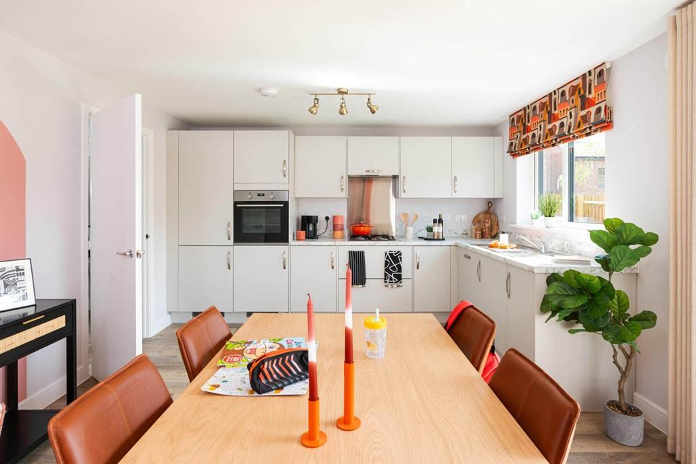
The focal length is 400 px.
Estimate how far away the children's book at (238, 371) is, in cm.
138.4
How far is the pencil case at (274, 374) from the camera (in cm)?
124.4
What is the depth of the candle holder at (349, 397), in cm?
98.4
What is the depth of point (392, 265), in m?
4.508
